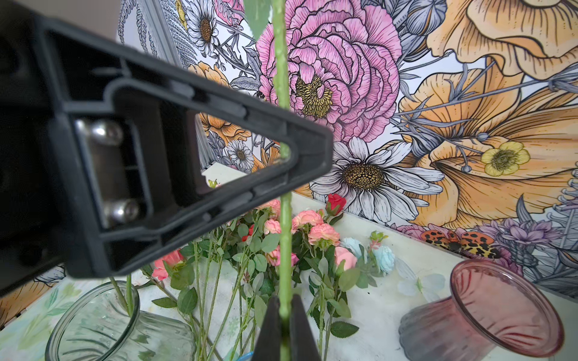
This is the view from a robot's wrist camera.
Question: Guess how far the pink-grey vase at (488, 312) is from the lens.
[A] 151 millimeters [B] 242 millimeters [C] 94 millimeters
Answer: [B]

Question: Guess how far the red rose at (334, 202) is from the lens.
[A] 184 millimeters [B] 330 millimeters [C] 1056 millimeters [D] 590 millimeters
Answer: [D]

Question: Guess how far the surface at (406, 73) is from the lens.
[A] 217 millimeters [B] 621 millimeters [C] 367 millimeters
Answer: [C]

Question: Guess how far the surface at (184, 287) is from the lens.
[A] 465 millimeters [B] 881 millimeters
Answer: [A]

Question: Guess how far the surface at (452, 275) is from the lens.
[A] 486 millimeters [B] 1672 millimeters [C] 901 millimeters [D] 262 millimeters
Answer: [D]

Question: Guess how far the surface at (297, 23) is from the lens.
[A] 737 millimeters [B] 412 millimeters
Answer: [B]

